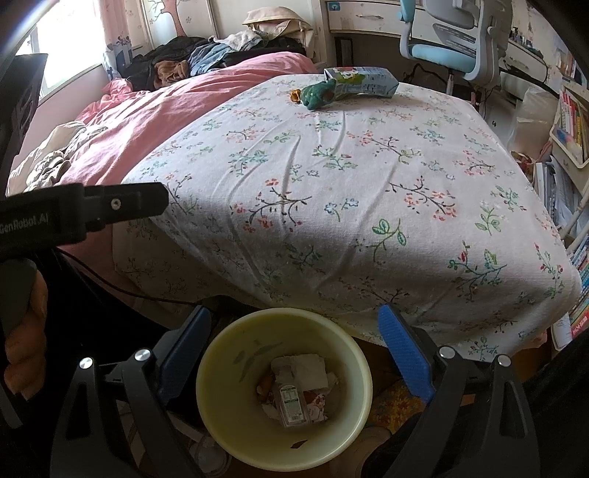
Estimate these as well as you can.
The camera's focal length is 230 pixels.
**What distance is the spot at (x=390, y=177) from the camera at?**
roughly 6.3 inches

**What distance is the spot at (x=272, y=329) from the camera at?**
roughly 12.5 inches

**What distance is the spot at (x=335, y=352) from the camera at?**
roughly 12.7 inches

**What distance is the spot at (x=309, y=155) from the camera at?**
roughly 7.6 inches

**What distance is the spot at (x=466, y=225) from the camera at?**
roughly 4.7 inches

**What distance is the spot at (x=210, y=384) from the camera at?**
roughly 9.7 inches

